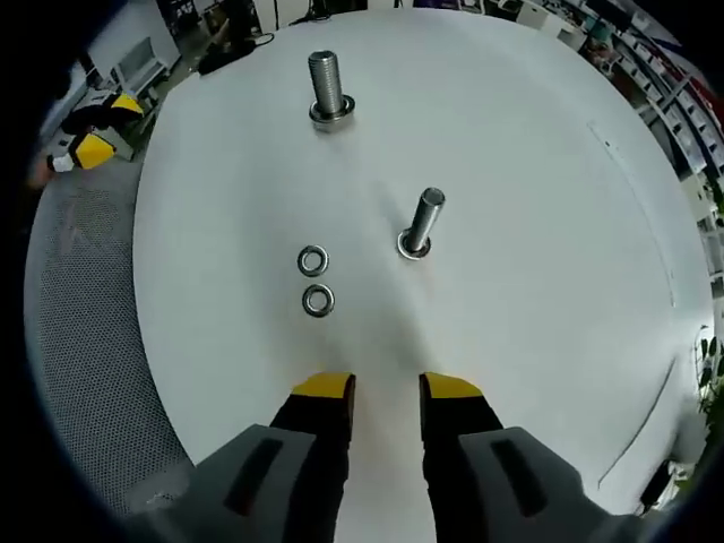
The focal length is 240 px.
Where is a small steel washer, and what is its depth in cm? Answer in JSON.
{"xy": [322, 289], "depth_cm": 13.9}
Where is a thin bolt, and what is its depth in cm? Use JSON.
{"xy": [320, 84], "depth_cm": 12.5}
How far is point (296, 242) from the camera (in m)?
0.146
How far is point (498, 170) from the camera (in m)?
0.160
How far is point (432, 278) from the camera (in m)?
0.141
